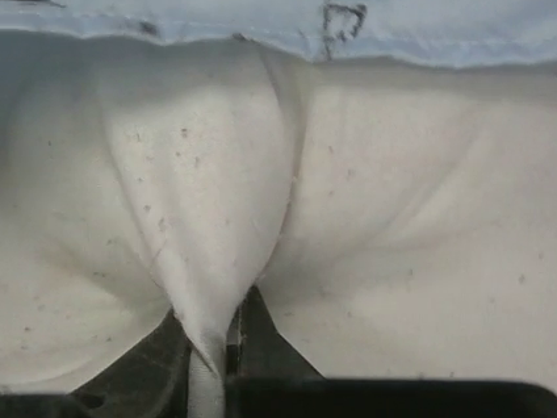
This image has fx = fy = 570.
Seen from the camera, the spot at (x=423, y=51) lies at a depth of thirteen centimetres.
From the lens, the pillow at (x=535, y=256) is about fifteen centimetres away.
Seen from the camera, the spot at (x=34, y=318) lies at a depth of fourteen centimetres.
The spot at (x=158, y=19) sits eleven centimetres from the camera.
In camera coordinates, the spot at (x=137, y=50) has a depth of twelve centimetres.
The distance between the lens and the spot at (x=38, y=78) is twelve centimetres.
